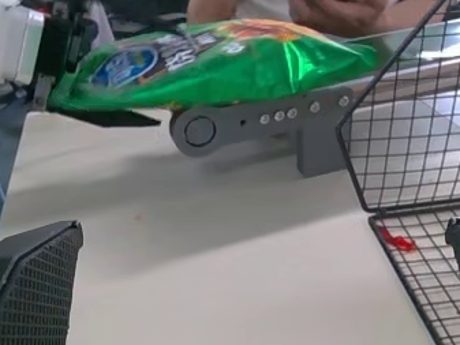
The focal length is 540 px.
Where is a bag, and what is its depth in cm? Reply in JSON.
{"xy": [236, 62], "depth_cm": 36.2}
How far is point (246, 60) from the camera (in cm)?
36.3
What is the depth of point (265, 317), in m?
0.29
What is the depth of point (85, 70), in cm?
38.8
